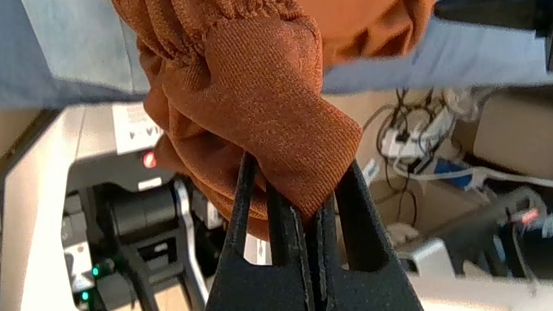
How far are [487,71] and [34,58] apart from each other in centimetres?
60.6

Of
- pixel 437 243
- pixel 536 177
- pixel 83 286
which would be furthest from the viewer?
pixel 536 177

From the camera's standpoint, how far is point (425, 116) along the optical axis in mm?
1455

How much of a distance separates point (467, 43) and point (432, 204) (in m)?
1.061

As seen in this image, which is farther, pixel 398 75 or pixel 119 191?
pixel 119 191

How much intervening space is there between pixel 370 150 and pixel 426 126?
21.1cm

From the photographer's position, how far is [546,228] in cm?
51.3

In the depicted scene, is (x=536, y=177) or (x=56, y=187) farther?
(x=536, y=177)

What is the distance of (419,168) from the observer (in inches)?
60.16

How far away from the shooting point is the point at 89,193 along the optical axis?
74.6cm

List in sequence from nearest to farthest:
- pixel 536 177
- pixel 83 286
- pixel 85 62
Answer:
1. pixel 85 62
2. pixel 83 286
3. pixel 536 177

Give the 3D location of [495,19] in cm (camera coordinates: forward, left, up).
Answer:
(32.7, -16.2, 10.1)

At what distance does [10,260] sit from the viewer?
2.122ft

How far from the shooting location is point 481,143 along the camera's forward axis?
4.865 ft

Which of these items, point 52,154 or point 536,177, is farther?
point 536,177

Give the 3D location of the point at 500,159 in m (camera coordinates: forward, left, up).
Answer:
(1.428, -0.716, -0.012)

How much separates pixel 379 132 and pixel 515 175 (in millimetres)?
436

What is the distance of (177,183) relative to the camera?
83.7 cm

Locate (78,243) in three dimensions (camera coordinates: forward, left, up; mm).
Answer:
(741, 344, -153)

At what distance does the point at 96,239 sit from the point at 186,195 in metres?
0.183

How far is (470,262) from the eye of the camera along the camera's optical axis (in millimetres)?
529

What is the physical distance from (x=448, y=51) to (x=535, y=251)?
0.263 metres

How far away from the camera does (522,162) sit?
1.358 metres
